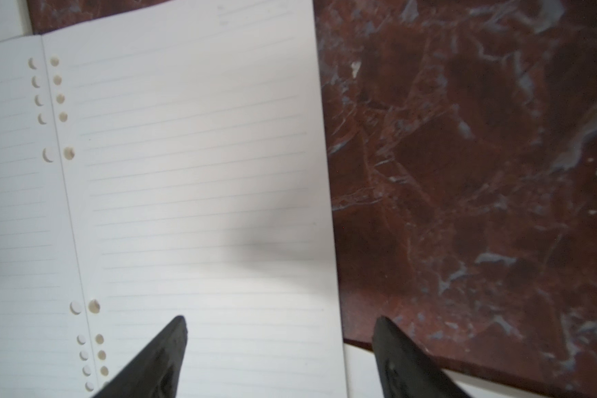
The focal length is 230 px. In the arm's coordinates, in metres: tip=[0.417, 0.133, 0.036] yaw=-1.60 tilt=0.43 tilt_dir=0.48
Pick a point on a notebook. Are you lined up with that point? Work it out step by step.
Notebook: at (144, 193)
Going straight down, the gripper lands at: (291, 295)
Error right in the image ≈ -0.084 m
Error up in the image ≈ 0.047 m
Image right, in the arm's axes = (cos(yaw), sin(yaw)) = (cos(-1.60), sin(-1.60)) = (-0.029, -1.000)
Image up, in the arm's axes = (-sin(yaw), cos(yaw)) = (1.000, -0.029)
Move = error right · image right + error up · image up = -0.084 · (-0.029, -1.000) + 0.047 · (1.000, -0.029) = (0.049, 0.083) m
Goal = tip + move = (0.417, 0.133) + (0.049, 0.083) = (0.466, 0.216) m
Distance to move = √(0.049² + 0.083²) = 0.096 m
Lined up (within 0.02 m)? 0.096 ≥ 0.02, so no
